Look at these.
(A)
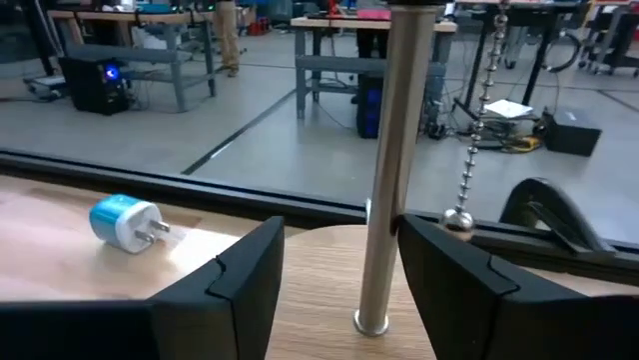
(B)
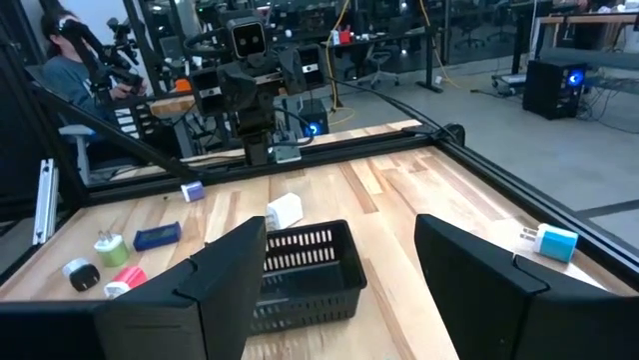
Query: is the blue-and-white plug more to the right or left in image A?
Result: Left.
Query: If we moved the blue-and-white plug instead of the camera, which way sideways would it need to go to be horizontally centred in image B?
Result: Left.
